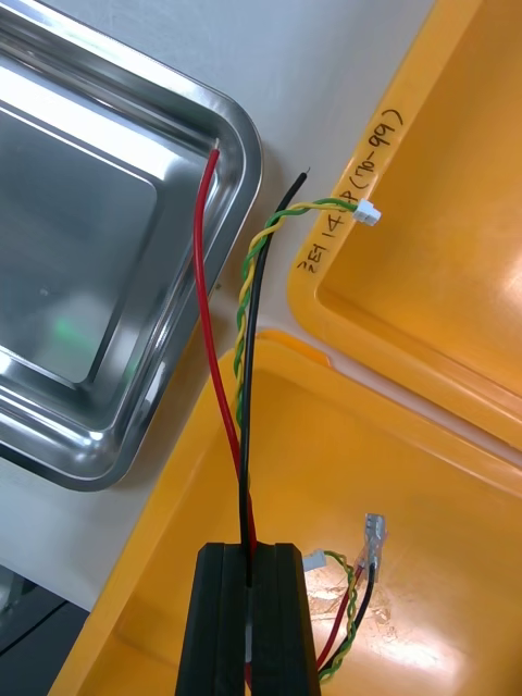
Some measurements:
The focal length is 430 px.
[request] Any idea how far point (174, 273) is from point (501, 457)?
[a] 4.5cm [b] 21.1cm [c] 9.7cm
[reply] b
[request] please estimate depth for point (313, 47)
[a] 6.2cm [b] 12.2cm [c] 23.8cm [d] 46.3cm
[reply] c
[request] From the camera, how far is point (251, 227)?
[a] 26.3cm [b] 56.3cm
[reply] a
